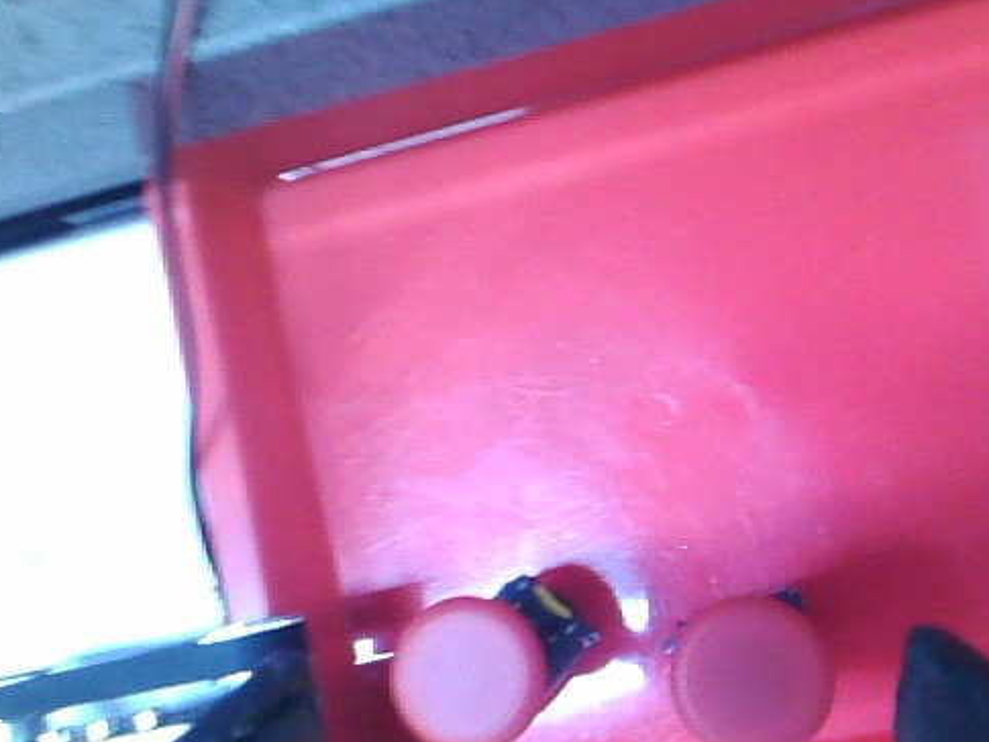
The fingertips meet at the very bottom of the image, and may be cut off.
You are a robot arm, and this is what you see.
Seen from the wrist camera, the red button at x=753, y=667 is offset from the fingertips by 0.03 m right.
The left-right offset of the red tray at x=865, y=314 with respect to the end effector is 0.08 m right.
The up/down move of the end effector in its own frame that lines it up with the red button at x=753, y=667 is 0.06 m down.
